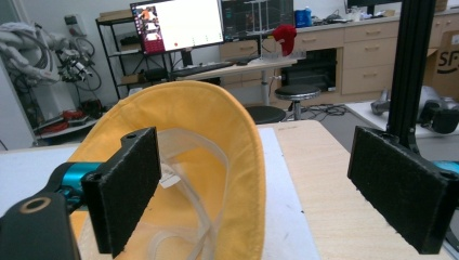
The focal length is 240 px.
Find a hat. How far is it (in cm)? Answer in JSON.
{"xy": [284, 34], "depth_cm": 153.7}
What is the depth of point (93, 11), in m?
2.996
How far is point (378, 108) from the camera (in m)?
2.093
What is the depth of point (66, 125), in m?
2.652
